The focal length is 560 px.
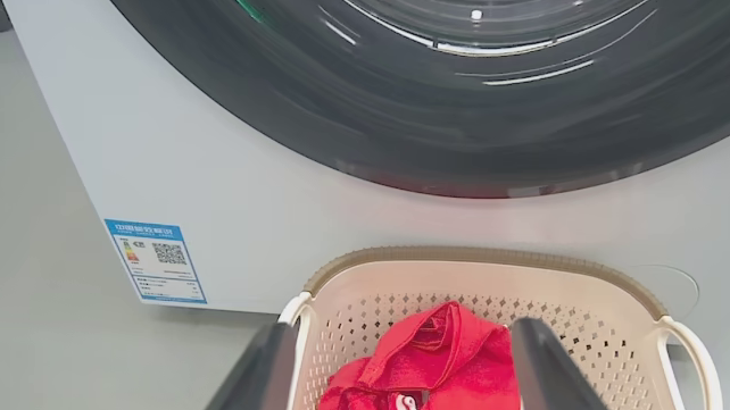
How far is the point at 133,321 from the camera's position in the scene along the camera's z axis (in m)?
0.523

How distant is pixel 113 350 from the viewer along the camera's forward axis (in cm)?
49.6

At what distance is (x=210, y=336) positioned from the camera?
20.41 inches

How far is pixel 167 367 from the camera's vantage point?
490mm

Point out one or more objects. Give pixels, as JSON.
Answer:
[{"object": "white washing machine", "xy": [98, 126]}, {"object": "washing machine door", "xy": [462, 69]}, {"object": "blue label", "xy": [157, 259]}]
